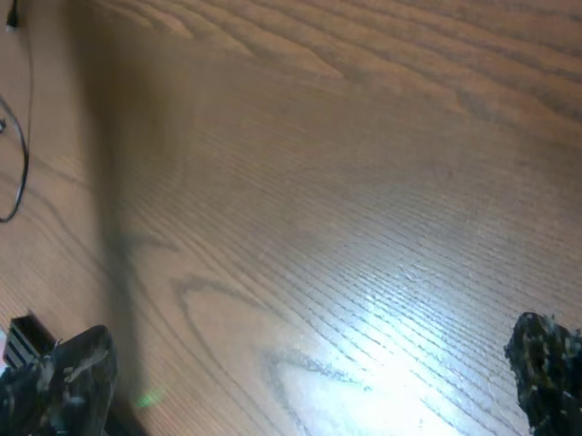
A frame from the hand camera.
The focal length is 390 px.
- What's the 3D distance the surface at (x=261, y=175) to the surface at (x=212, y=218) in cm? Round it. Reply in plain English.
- The vector from the surface at (x=261, y=175) to the surface at (x=212, y=218) has a length of 6 centimetres.
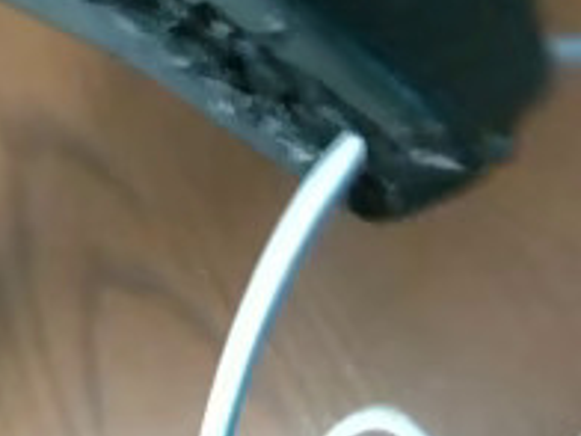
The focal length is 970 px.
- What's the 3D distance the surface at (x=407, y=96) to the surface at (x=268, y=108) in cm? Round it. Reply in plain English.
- The vector from the surface at (x=407, y=96) to the surface at (x=268, y=108) has a length of 2 centimetres.
